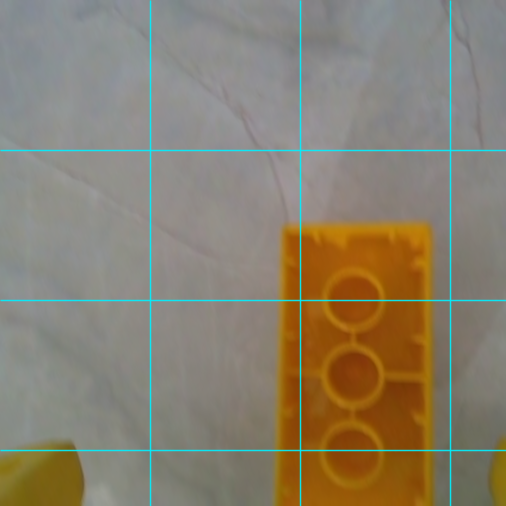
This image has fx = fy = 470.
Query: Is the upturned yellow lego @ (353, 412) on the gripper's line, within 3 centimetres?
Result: yes
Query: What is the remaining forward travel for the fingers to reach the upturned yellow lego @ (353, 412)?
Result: 1.0 centimetres
